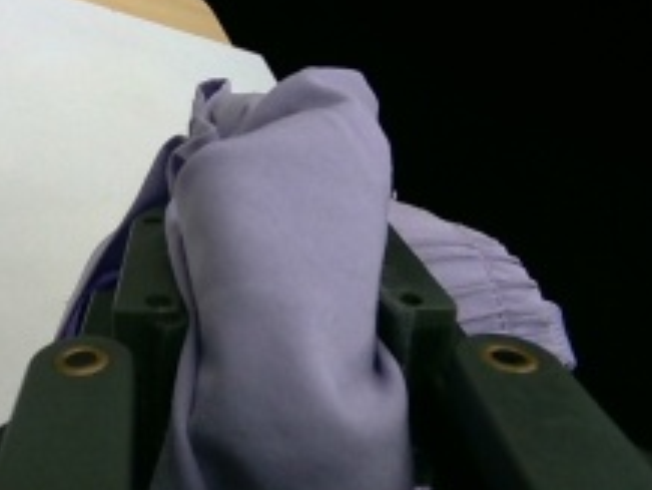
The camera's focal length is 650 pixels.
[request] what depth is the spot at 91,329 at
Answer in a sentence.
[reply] The depth is 80 mm.
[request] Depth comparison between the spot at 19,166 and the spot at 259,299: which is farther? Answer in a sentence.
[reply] The farther one is the spot at 19,166.
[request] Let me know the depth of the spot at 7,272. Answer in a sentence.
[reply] The camera is 259 mm from the spot at 7,272.
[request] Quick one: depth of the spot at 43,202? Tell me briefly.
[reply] 296 mm.
